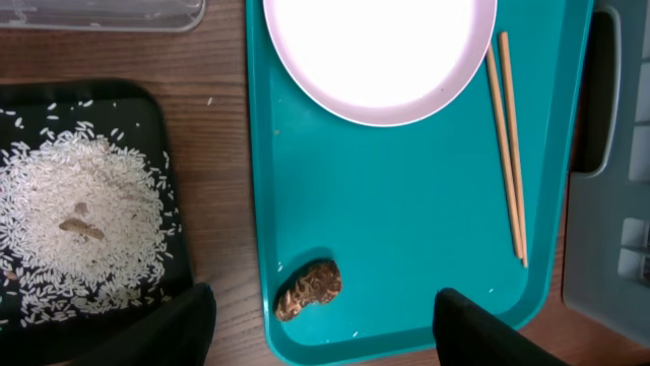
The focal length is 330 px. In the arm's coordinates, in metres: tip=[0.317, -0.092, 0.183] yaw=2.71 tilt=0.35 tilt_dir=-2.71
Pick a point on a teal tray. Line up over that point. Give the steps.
Teal tray: pixel (380, 198)
Spot straight below the gripper: (271, 181)
Offset right in the image: about 0.098 m
Offset up in the image: about -0.020 m
Image right, in the arm's axes = (cos(yaw), sin(yaw)) = (cos(2.71), sin(2.71)) = (-0.908, 0.418)
Image up, in the arm's axes = (-sin(yaw), cos(yaw)) = (-0.418, -0.908)
Move = offset right * image right + offset up * image up = 0.098 * (-0.908, 0.418) + (-0.020) * (-0.418, -0.908) = (-0.081, 0.059) m
Goal = tip + move = (0.317, -0.092) + (-0.081, 0.059) = (0.236, -0.033) m
Length of the move = sqrt((-0.081)^2 + 0.059^2) = 0.100 m
Lined up before the move (within 0.02 m)? 0.100 >= 0.02, so no
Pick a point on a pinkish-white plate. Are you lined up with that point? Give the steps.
Pinkish-white plate: pixel (382, 56)
Spot straight below the gripper: (271, 181)
Offset right in the image: about 0.092 m
Offset up in the image: about 0.104 m
Image right, in the arm's axes = (cos(yaw), sin(yaw)) = (cos(2.71), sin(2.71)) = (-0.908, 0.418)
Image up, in the arm's axes = (-sin(yaw), cos(yaw)) = (-0.418, -0.908)
Move = offset right * image right + offset up * image up = 0.092 * (-0.908, 0.418) + 0.104 * (-0.418, -0.908) = (-0.127, -0.056) m
Goal = tip + move = (0.317, -0.092) + (-0.127, -0.056) = (0.190, -0.148) m
Length of the move = sqrt((-0.127)^2 + (-0.056)^2) = 0.139 m
Lined up (within 0.02 m)? 0.139 >= 0.02, so no
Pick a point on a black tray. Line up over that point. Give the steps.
Black tray: pixel (51, 342)
Spot straight below the gripper: (271, 181)
Offset right in the image: about -0.174 m
Offset up in the image: about -0.122 m
Image right, in the arm's axes = (cos(yaw), sin(yaw)) = (cos(2.71), sin(2.71)) = (-0.908, 0.418)
Image up, in the arm's axes = (-sin(yaw), cos(yaw)) = (-0.418, -0.908)
Move = offset right * image right + offset up * image up = -0.174 * (-0.908, 0.418) + (-0.122) * (-0.418, -0.908) = (0.209, 0.038) m
Goal = tip + move = (0.317, -0.092) + (0.209, 0.038) = (0.526, -0.054) m
Length of the move = sqrt(0.209^2 + 0.038^2) = 0.212 m
Lined up before the move (within 0.02 m)? 0.212 >= 0.02, so no
